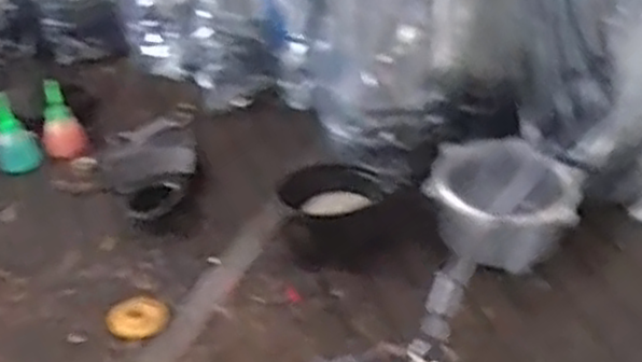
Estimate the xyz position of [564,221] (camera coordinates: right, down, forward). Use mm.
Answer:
(258, 43, 917)

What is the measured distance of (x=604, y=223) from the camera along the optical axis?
1.043 m

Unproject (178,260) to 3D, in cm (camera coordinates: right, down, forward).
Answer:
(-17.3, 9.6, 101.7)

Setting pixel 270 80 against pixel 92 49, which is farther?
pixel 92 49

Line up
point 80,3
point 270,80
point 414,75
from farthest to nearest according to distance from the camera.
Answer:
1. point 80,3
2. point 270,80
3. point 414,75

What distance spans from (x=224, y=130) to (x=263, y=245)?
264 mm

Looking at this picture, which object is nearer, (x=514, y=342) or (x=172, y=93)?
(x=514, y=342)

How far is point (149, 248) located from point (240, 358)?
21.4 cm

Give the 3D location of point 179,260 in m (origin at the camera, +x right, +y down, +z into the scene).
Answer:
(-0.171, 0.096, 1.018)

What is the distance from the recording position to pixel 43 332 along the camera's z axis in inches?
36.88

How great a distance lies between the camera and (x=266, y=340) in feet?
2.980

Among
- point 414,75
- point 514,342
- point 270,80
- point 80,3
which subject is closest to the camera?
point 514,342

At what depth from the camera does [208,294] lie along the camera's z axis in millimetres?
958

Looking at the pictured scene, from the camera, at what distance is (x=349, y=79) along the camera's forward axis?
1026 mm

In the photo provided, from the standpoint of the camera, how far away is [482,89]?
1.072 metres

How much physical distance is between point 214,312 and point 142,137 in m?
0.301

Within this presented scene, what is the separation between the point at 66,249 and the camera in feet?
3.417

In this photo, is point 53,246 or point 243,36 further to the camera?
point 243,36

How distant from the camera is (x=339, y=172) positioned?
105.7 cm

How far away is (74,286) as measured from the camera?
3.210 feet

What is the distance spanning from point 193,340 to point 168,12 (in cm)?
60.6

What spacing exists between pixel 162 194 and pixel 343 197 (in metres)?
0.233

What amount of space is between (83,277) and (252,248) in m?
0.202
